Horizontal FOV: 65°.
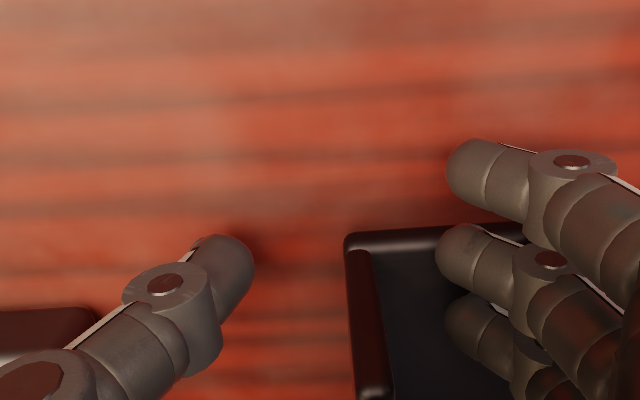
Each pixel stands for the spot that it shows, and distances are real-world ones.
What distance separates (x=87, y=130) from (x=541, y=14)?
4.65 inches

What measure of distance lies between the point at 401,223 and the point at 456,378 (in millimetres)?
58

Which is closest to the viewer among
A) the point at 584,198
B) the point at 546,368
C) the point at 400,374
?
the point at 584,198

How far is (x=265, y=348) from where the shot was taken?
0.170 metres

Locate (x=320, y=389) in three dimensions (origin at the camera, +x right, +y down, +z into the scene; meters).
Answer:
(0.000, 0.068, 0.179)

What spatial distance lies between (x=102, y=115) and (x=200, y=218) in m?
0.038

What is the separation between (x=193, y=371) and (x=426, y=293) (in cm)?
6.9

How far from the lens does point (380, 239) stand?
0.460ft

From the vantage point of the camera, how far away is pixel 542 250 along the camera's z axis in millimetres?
113

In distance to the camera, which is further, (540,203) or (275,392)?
(275,392)

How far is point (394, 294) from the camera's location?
14.6 cm

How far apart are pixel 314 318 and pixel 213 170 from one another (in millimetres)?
60

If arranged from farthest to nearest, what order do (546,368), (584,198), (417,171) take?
(417,171), (546,368), (584,198)

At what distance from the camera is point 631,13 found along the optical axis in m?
0.119

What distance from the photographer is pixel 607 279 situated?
79 mm

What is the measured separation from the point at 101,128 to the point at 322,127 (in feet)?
0.192

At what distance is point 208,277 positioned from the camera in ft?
0.380

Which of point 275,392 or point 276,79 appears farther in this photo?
point 275,392

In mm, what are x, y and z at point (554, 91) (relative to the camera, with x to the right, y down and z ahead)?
(60, -28, 128)

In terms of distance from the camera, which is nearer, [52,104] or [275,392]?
[52,104]

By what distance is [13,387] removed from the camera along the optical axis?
0.284 ft

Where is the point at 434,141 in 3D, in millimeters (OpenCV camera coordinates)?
(31, -16, 134)

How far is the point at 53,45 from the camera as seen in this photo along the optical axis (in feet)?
0.400
